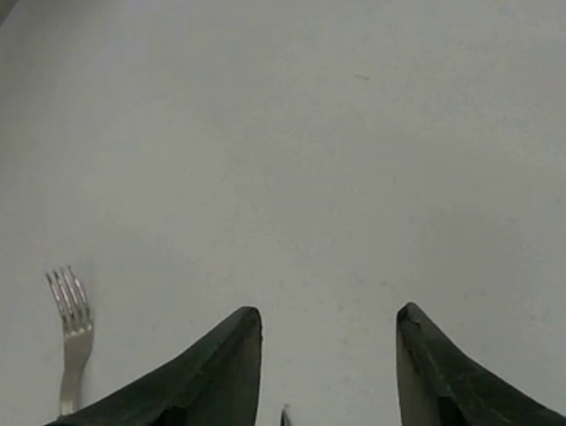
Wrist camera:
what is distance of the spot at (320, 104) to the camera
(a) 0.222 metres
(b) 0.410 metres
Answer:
(b)
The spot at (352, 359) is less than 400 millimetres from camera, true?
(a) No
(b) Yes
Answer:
(b)
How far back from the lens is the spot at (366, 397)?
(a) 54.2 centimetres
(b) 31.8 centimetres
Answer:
(b)
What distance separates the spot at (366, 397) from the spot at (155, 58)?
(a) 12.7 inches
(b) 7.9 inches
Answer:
(a)
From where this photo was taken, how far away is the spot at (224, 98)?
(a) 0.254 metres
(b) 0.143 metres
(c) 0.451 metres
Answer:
(c)
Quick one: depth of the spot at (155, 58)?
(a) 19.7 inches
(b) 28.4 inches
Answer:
(a)
